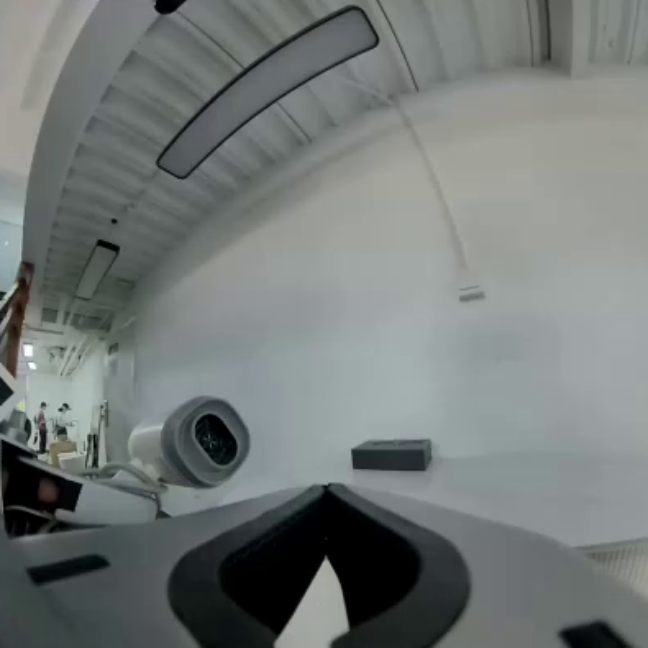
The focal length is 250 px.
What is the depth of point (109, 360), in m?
2.732
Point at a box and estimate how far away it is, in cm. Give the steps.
Location: (389, 455)
Edges: (351, 455), (432, 455)
Apparent span = 432 - 351 = 81 px
Real span ~ 26.0 cm
Distance from the camera = focal length * real span / apparent span = 250 * 26.0 / 81 = 80.2 cm
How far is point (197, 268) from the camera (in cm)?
172.6
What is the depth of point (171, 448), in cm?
15.0
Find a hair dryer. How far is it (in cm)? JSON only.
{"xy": [191, 442], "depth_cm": 15.9}
